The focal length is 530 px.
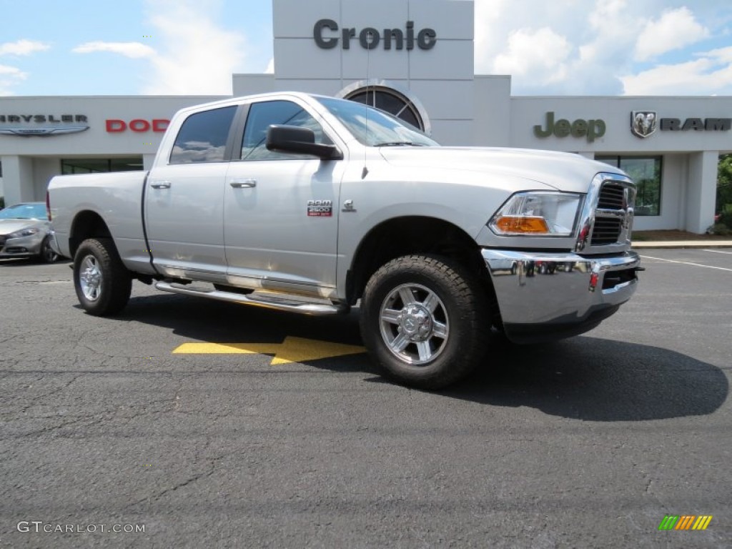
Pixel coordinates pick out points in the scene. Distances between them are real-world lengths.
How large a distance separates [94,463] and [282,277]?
1.97 m

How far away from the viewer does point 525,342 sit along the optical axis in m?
3.29

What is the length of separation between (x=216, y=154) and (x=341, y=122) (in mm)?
1378

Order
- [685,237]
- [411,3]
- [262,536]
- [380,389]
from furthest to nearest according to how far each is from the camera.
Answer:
[685,237], [411,3], [380,389], [262,536]

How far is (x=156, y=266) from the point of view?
519 centimetres

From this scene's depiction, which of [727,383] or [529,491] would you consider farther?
[727,383]

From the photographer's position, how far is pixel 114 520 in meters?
2.15

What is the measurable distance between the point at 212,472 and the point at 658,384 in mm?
3025

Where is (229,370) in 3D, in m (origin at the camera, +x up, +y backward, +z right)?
(-0.73, -4.00, -1.04)

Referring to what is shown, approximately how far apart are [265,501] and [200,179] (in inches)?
126

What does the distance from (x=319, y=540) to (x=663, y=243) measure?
19998 mm

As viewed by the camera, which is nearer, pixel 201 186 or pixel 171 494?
pixel 171 494

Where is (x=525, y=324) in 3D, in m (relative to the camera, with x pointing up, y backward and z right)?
(-0.30, -3.15, 0.95)

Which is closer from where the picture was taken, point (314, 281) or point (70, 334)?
point (314, 281)

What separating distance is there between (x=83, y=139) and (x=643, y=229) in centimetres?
2361

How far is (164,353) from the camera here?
4445 mm

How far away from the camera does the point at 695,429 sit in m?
2.96

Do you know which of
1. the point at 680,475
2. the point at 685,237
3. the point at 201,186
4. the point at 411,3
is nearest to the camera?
the point at 680,475

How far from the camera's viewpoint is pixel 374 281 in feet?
11.9

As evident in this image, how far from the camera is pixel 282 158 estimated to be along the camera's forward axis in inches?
165

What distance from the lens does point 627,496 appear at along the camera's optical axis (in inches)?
90.9

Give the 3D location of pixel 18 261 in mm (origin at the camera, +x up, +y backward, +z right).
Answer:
(314, -12492, -8246)

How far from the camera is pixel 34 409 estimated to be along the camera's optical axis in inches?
128
